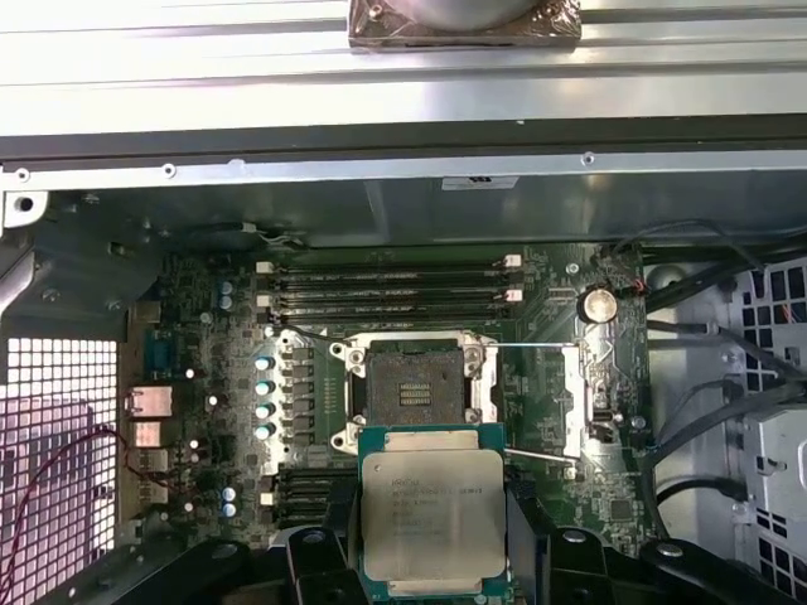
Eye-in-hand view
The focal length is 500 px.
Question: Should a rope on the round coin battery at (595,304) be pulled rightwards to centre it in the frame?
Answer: No

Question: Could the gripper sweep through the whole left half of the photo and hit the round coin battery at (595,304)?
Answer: No

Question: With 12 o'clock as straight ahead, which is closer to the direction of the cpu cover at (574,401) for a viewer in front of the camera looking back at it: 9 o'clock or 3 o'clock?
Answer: 9 o'clock

